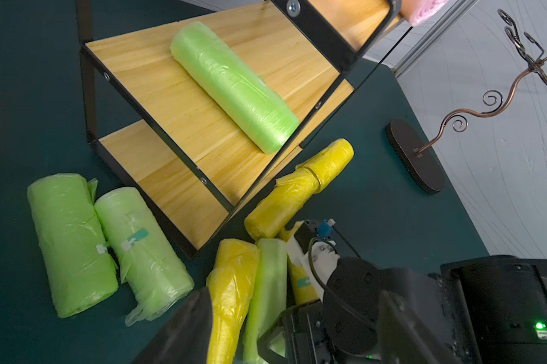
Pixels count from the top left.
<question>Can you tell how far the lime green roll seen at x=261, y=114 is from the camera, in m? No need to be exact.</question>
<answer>0.26 m.</answer>
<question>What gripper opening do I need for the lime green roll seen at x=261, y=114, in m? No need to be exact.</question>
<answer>Probably around 0.05 m.</answer>
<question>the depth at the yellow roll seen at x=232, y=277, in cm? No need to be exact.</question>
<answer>That's 33 cm.</answer>
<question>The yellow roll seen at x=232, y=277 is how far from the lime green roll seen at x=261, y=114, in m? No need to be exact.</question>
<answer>Roughly 0.19 m.</answer>
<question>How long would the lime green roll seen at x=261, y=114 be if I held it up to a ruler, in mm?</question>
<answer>139 mm, roughly.</answer>
